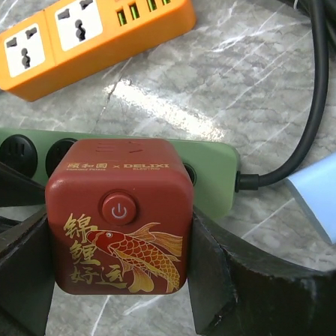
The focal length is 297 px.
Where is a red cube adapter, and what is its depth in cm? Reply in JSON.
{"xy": [119, 219], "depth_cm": 11.0}
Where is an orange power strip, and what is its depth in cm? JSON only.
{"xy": [89, 35], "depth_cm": 21.1}
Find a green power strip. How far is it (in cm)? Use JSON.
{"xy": [211, 167], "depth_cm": 18.4}
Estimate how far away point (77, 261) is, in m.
0.117
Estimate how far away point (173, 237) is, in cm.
11.5
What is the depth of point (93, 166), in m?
0.115
